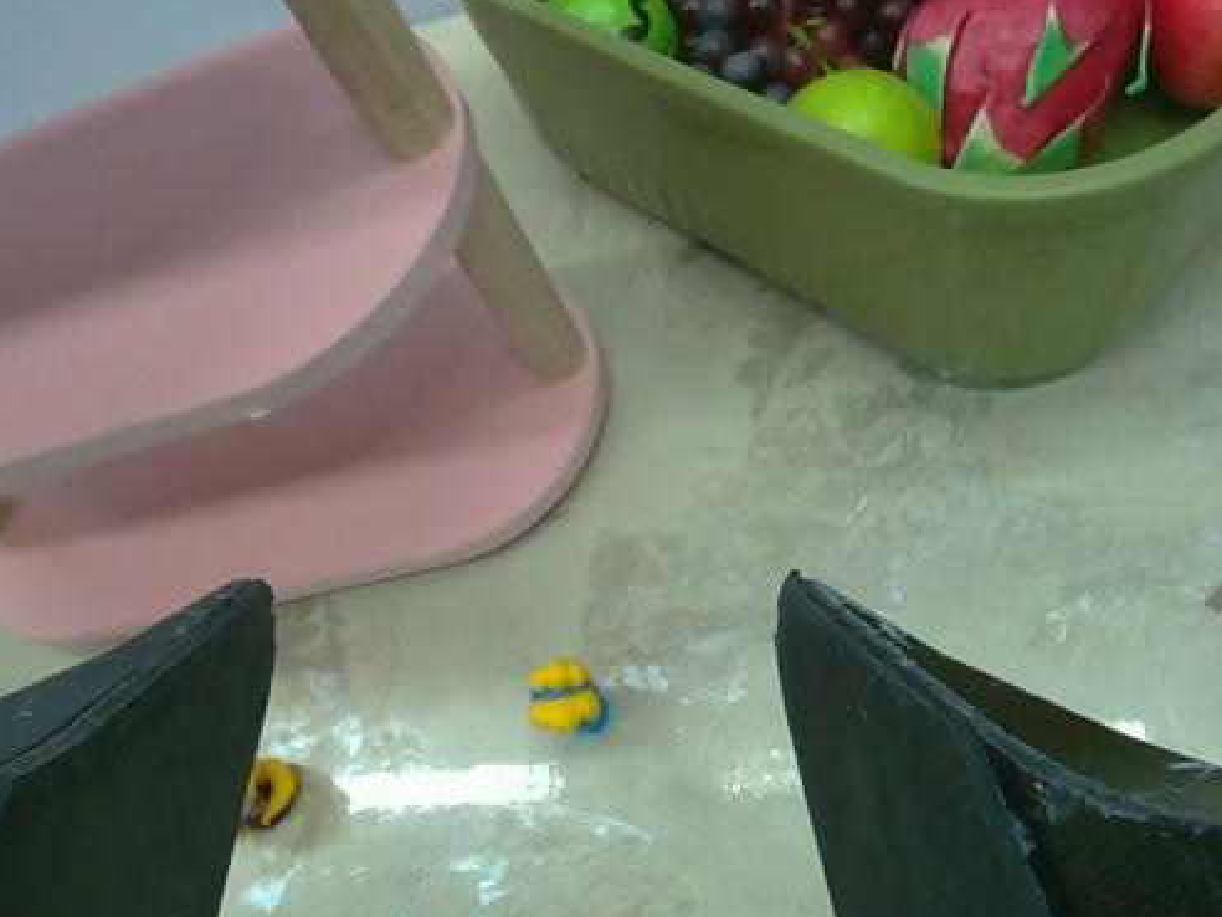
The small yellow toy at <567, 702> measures 29 mm across.
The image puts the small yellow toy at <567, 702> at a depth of 400 mm.
